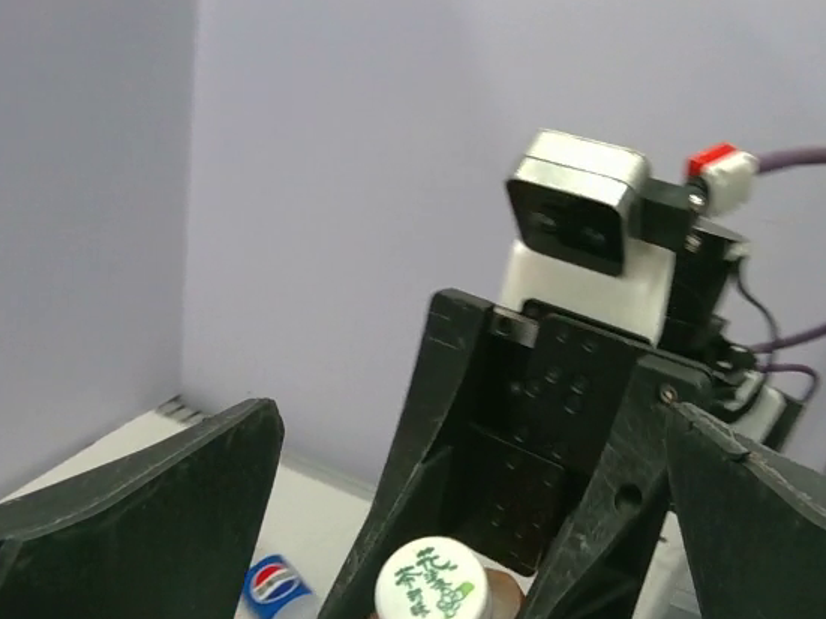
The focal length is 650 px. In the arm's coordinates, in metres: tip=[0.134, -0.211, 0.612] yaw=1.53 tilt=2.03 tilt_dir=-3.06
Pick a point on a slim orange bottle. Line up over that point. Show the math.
Slim orange bottle: pixel (450, 601)
Going straight down, the gripper lands at: (424, 581)
Offset right in the picture ≈ 0.008 m
Offset up in the picture ≈ -0.005 m
Picture right, in the arm's axes = (cos(yaw), sin(yaw)) = (cos(1.53), sin(1.53)) = (0.041, 0.999)
Picture up, in the arm's axes = (-sin(yaw), cos(yaw)) = (-0.999, 0.041)
Move = offset right * picture right + offset up * picture up = 0.008 * (0.041, 0.999) + (-0.005) * (-0.999, 0.041) = (0.005, 0.008) m
Goal = tip + move = (0.134, -0.211) + (0.005, 0.008) = (0.139, -0.203) m
Distance to move = sqrt(0.005^2 + 0.008^2) = 0.009 m
Lined up before the move (within 0.02 m)? 0.009 < 0.02, so yes
